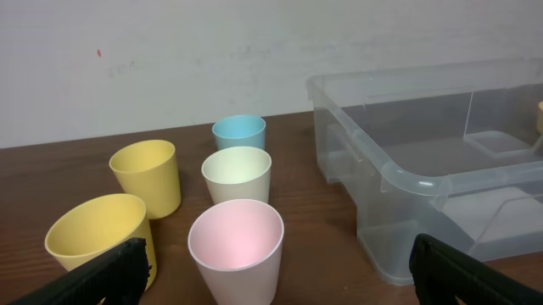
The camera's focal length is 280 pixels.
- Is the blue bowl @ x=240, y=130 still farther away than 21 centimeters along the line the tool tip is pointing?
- Yes
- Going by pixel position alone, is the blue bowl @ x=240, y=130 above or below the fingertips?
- Above
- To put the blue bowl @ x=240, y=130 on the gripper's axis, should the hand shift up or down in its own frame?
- Down
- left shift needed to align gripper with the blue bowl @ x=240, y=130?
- Yes
